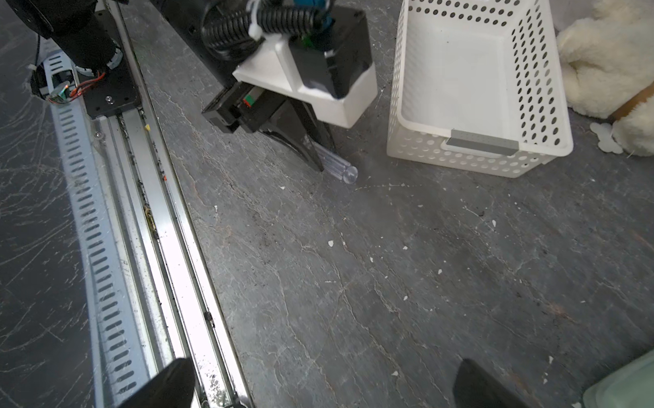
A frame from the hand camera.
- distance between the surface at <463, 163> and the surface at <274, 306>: 305 mm
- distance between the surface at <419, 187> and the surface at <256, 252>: 236 mm
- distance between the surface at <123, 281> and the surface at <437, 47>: 564 mm
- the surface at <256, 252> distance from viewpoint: 340 mm
